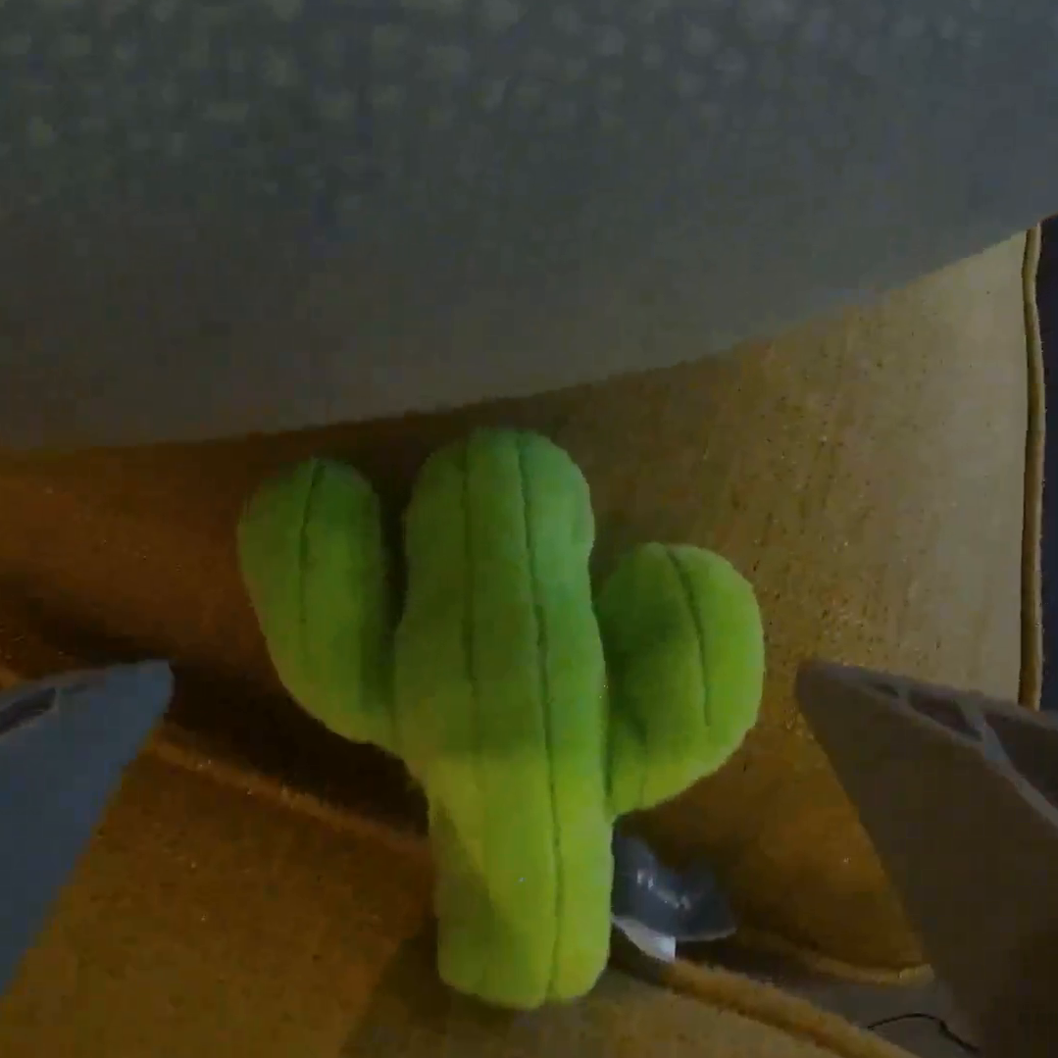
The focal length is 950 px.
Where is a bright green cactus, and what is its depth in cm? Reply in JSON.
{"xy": [547, 708], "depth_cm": 16.4}
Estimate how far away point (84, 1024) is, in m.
0.140
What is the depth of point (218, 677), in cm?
20.8
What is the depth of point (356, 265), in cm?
7.6
